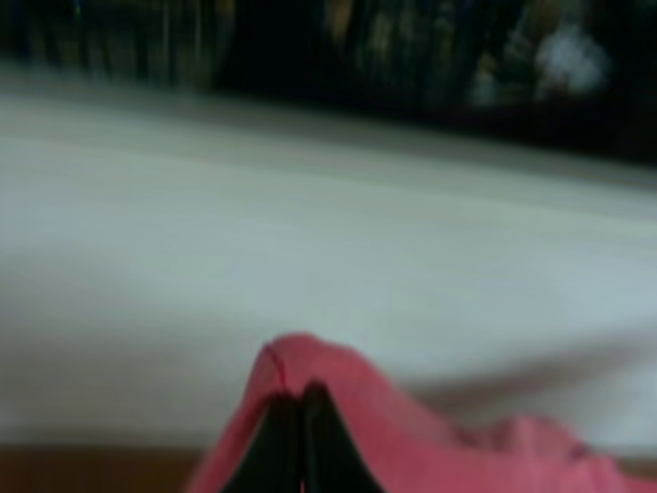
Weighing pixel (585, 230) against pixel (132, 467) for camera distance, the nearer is pixel (585, 230).
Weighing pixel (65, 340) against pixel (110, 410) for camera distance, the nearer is pixel (65, 340).
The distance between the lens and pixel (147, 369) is 42.0 centimeters.
